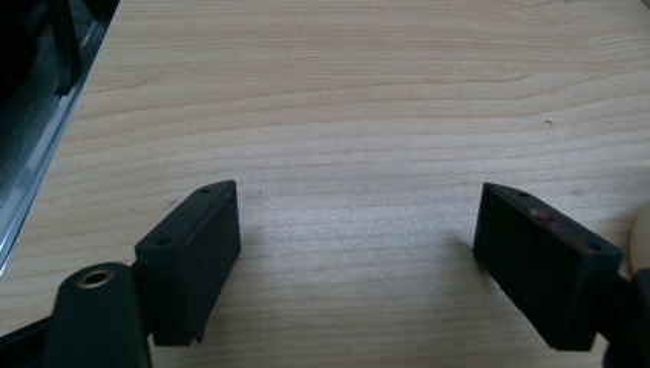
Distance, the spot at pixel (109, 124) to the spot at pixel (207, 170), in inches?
~1.8 inches
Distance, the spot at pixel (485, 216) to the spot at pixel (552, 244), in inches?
~0.8 inches
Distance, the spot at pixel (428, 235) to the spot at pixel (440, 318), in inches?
~1.0 inches
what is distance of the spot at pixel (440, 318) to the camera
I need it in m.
~0.094 meters
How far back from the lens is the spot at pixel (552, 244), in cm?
~6.5 centimeters
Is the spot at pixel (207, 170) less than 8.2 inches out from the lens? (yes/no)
yes
